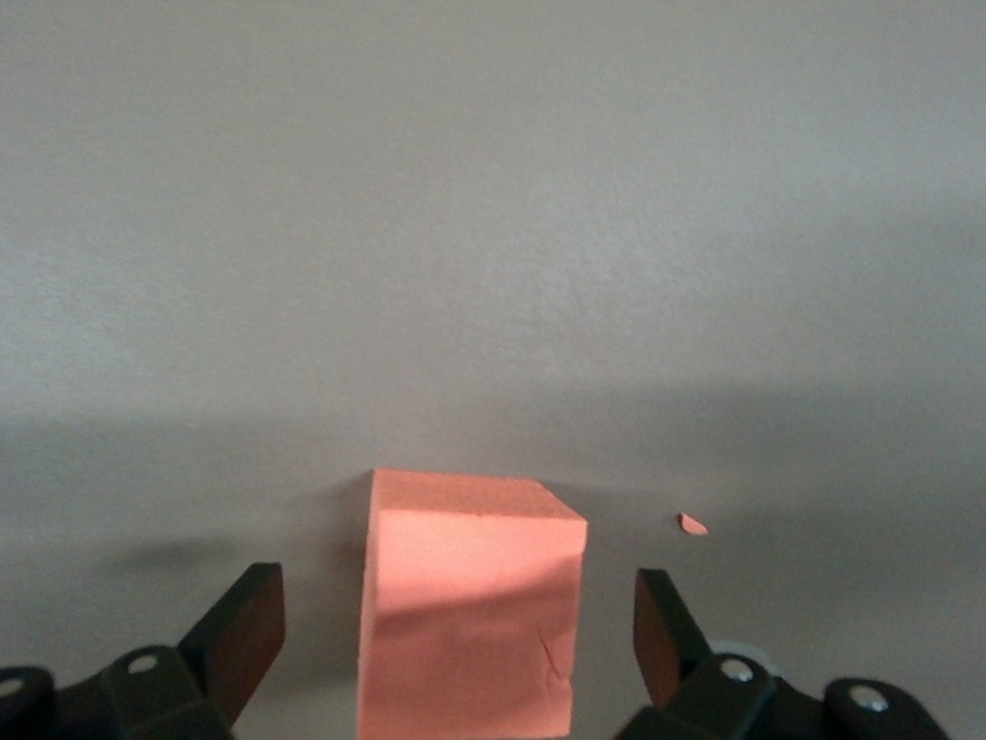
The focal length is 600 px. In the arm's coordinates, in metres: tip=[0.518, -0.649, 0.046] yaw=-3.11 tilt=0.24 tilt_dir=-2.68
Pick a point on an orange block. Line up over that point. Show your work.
Orange block: pixel (473, 558)
Where the gripper would land: (460, 602)
Error right in the picture ≈ 0.001 m
Error up in the picture ≈ 0.017 m
Picture right, in the arm's axes = (cos(yaw), sin(yaw)) = (cos(-3.11), sin(-3.11)) = (-1.000, -0.032)
Picture up, in the arm's axes = (-sin(yaw), cos(yaw)) = (0.032, -1.000)
Move = error right · picture right + error up · picture up = 0.001 · (-1.000, -0.032) + 0.017 · (0.032, -1.000) = (0.000, -0.017) m
Goal = tip + move = (0.518, -0.649) + (0.000, -0.017) = (0.518, -0.666) m
Length of the move = √(0.000² + (-0.017)²) = 0.017 m
Already lined up (within 0.02 m)? 0.017 < 0.02, so yes
